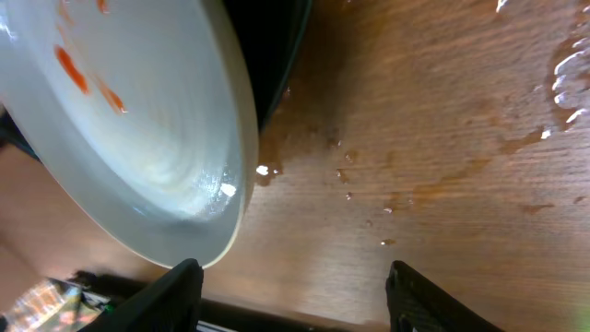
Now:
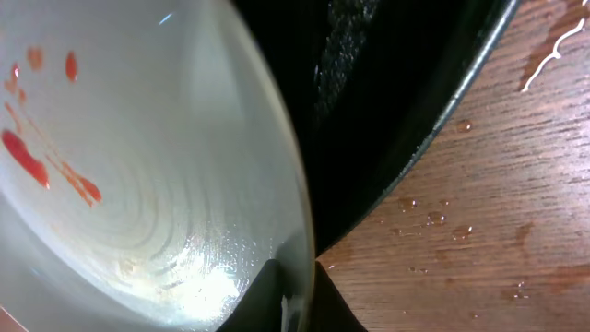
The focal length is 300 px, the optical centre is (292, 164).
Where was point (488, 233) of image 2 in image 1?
[367, 157]
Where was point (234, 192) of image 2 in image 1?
[193, 113]
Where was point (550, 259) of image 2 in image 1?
[411, 179]
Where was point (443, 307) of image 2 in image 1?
[349, 215]
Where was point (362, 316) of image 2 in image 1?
[297, 220]
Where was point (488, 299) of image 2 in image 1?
[376, 210]
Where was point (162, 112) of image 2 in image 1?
[145, 53]
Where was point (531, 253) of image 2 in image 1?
[398, 174]
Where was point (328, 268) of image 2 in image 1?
[270, 180]
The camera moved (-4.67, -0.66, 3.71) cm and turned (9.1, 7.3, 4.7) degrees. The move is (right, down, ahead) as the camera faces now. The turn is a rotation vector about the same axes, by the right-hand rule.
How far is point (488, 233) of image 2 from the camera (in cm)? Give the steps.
Same point in image 1: (367, 157)
Lens distortion: small
Corrected for the turn = (367, 157) rotated by (-9.1, -7.3, -4.7) degrees = (329, 200)
Shift in x = 329 - 488 = -159 px
Pixels from centre = 329 - 292 = 37 px
Depth = (focal length * move right - pixels from centre * move ahead) / shift = (300 * (-4.67) - 37 * 3.71) / (-159) = (-1401 - 137.27) / (-159) = -1538.27 / (-159) = 9.7 cm
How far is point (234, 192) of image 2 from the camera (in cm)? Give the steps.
Same point in image 1: (193, 113)
Lens distortion: small
Corrected for the turn = (193, 113) rotated by (-9.1, -7.3, -4.7) degrees = (148, 170)
Shift in x = 148 - 234 = -86 px
Pixels from centre = 148 - 292 = -144 px
Depth = (focal length * move right - pixels from centre * move ahead) / shift = (300 * (-4.67) - (-144) * 3.71) / (-86) = (-1401 - (-534.24)) / (-86) = -866.76 / (-86) = 10.1 cm
